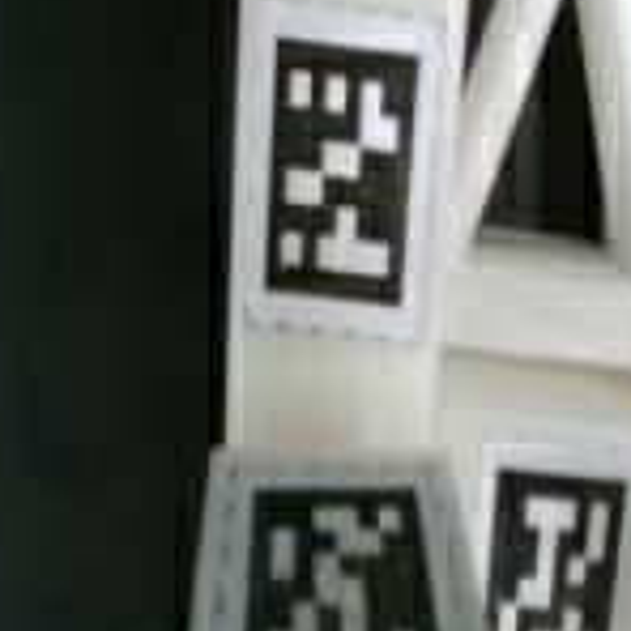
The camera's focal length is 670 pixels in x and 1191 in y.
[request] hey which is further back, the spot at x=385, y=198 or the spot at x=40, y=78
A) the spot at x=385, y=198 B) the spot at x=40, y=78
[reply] B
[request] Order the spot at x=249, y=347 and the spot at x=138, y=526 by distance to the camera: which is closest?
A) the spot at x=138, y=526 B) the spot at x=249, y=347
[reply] B
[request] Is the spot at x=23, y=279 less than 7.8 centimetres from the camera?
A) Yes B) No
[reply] B
